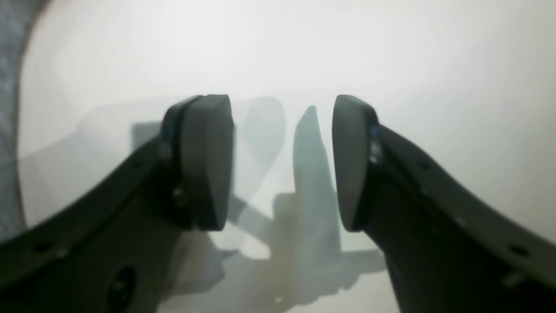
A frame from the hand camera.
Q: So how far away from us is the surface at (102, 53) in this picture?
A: 112 millimeters.
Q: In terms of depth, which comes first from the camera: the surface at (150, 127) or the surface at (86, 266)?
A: The surface at (86, 266).
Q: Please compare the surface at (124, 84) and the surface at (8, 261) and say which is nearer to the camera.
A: The surface at (8, 261).
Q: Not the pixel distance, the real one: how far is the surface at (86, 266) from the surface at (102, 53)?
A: 81 millimeters.
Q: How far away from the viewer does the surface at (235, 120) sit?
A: 129 millimeters.
